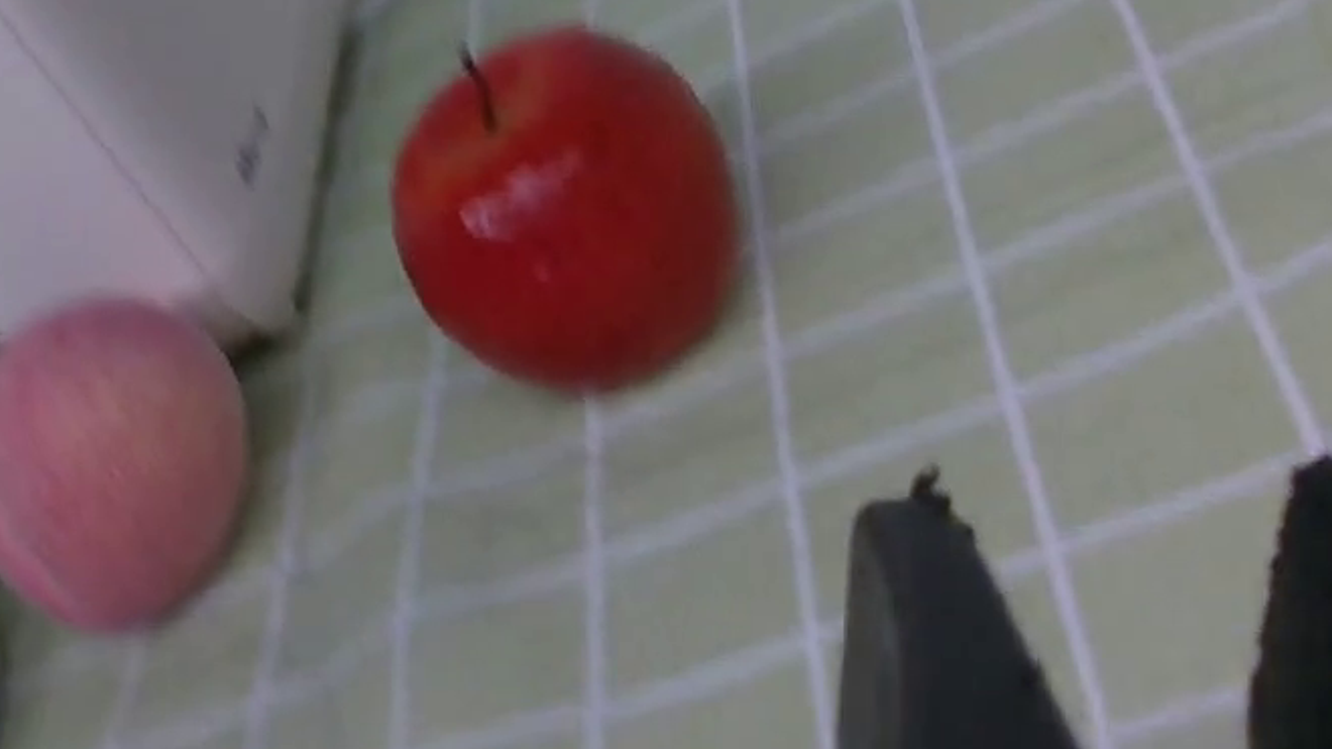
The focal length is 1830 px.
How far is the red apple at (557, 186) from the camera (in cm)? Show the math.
Physical size ≈ 8.4 cm
Edges: (513, 42), (618, 386)
Size in the image = sqrt((618 - 513)^2 + (386 - 42)^2) = 360 px
Distance = focal length * physical size / size in the image = 1830 * 8.4 / 360 = 42.7 cm
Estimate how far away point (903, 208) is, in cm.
42.5
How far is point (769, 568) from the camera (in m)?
0.369
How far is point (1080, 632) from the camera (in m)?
0.314
